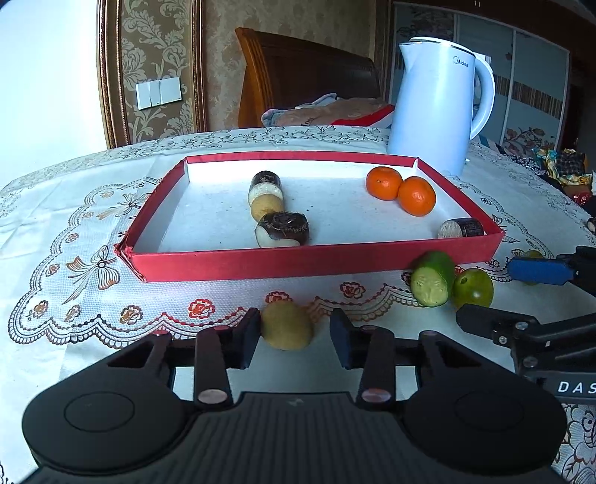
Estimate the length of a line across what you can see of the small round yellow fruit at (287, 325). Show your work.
Physical span ≈ 2.6 cm
Edge pixels: (287, 300), (287, 349)
Span in pixels = 349 − 300 = 49 px
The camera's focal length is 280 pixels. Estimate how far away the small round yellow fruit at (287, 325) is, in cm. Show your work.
Depth = focal length × physical span / span in pixels = 280 × 2.6 / 49 = 14.9 cm
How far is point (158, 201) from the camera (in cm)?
24.7
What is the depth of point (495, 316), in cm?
11.9
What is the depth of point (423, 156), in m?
0.413
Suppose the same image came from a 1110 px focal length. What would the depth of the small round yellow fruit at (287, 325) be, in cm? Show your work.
Depth = focal length × physical span / span in pixels = 1110 × 2.6 / 49 = 58.9 cm
